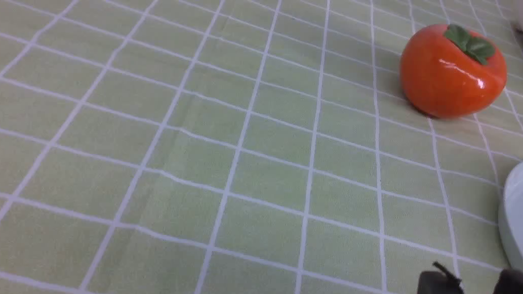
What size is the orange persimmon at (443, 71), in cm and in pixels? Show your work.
Real size ≈ 8.0 cm
Edge pixels: (400, 71), (506, 71)
Size in the image = 506 − 400 = 106 px
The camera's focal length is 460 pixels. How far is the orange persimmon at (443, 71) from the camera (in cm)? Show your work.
Depth = focal length × real size ÷ size in the image = 460 × 8.0 ÷ 106 = 34.7 cm
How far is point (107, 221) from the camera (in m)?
0.21
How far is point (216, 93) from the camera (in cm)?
30.4
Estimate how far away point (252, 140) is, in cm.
28.4
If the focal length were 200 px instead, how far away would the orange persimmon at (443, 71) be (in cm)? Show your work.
Depth = focal length × real size ÷ size in the image = 200 × 8.0 ÷ 106 = 15.1 cm
